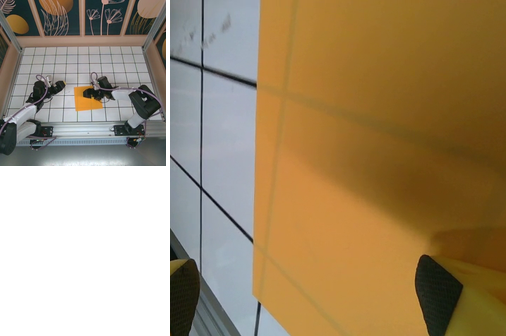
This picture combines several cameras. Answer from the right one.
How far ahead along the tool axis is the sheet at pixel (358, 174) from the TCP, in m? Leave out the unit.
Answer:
0.033
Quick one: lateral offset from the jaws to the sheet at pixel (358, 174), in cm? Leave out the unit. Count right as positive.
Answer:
+2.1
